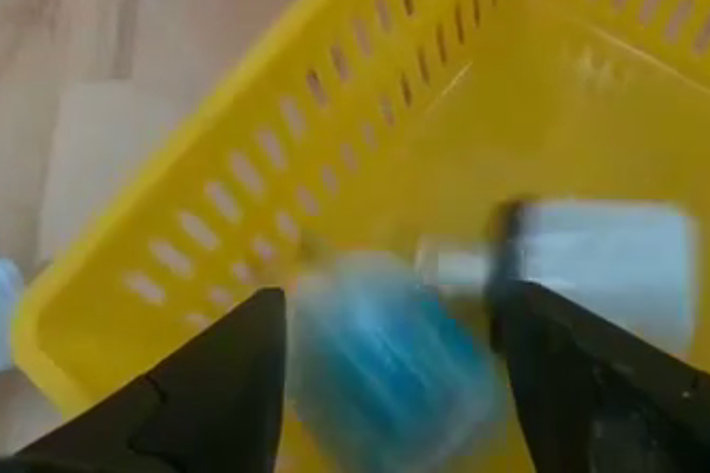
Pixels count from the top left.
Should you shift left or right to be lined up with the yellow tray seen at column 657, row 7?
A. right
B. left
A. right
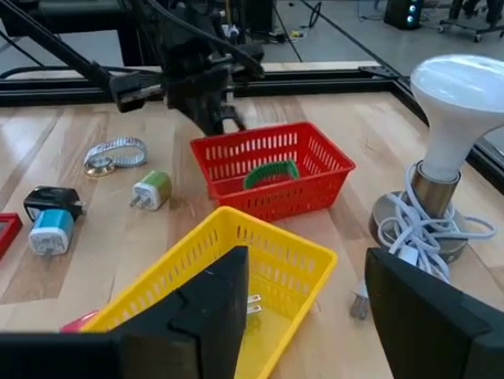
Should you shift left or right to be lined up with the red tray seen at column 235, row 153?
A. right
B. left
B. left
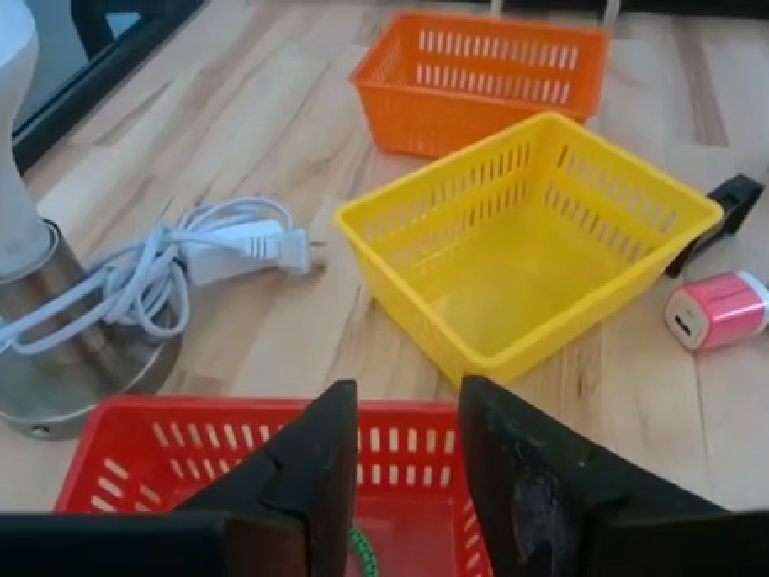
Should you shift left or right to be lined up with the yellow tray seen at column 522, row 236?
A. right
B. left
A. right
